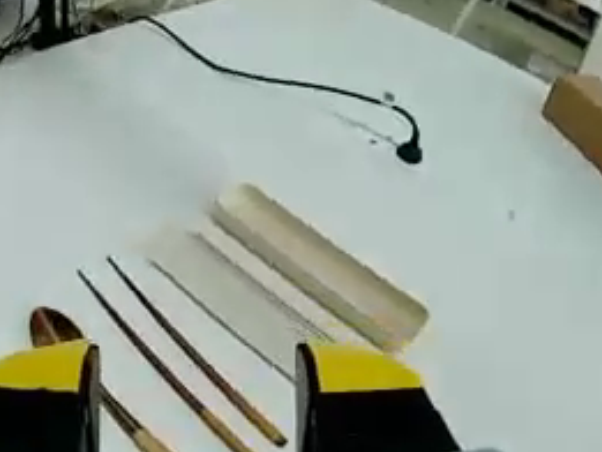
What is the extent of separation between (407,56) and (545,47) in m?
3.767

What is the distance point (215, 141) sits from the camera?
1.952 ft

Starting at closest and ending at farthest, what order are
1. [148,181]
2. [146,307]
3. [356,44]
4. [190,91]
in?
[146,307] → [148,181] → [190,91] → [356,44]

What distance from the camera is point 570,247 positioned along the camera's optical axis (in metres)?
0.608

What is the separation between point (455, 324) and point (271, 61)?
0.529 meters

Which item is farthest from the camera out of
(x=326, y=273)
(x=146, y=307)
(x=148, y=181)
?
(x=148, y=181)

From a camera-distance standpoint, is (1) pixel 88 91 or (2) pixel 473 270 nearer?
(2) pixel 473 270

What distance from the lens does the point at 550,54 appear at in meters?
3.700

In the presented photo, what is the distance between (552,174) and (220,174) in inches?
21.59

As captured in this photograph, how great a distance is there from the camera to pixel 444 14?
3.934 metres

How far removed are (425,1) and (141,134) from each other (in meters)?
4.298

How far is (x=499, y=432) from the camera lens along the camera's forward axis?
39.5 centimetres

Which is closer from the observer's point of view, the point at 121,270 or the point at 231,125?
the point at 121,270

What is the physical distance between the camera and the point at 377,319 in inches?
17.20

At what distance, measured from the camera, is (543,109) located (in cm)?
89.1

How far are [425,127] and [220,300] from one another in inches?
18.13

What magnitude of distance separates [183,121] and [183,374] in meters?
0.357

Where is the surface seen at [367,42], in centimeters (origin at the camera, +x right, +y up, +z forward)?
(14.7, 36.2, 93.9)

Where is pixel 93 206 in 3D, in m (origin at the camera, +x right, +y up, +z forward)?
(-0.211, 0.016, 0.470)

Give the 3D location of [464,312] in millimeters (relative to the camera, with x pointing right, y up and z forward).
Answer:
(174, -95, 490)

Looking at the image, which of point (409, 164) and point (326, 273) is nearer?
point (326, 273)

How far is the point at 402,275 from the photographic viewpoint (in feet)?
1.668

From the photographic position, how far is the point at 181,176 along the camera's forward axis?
1.753ft
